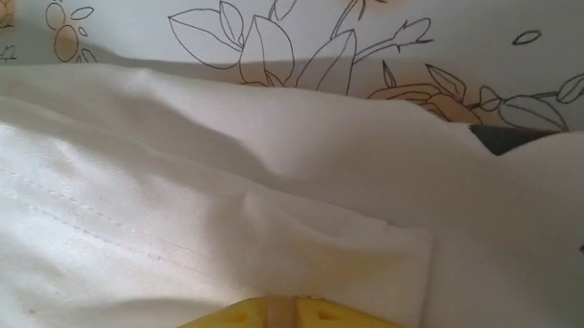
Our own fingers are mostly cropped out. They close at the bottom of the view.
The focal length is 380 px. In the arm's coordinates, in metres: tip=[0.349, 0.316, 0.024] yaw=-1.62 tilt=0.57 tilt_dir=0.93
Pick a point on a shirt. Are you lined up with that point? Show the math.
Shirt: at (257, 219)
Where the gripper would land: (283, 314)
Error right in the picture ≈ -0.006 m
Error up in the picture ≈ 0.024 m
Picture right, in the arm's axes = (cos(yaw), sin(yaw)) = (cos(-1.62), sin(-1.62)) = (-0.049, -0.999)
Picture up, in the arm's axes = (-sin(yaw), cos(yaw)) = (0.999, -0.049)
Move = error right * picture right + error up * picture up = -0.006 * (-0.049, -0.999) + 0.024 * (0.999, -0.049) = (0.024, 0.005) m
Target = tip + move = (0.349, 0.316) + (0.024, 0.005) = (0.373, 0.321) m
Distance to move = sqrt(0.024^2 + 0.005^2) = 0.025 m
Lined up (within 0.02 m)? 0.025 >= 0.02, so no
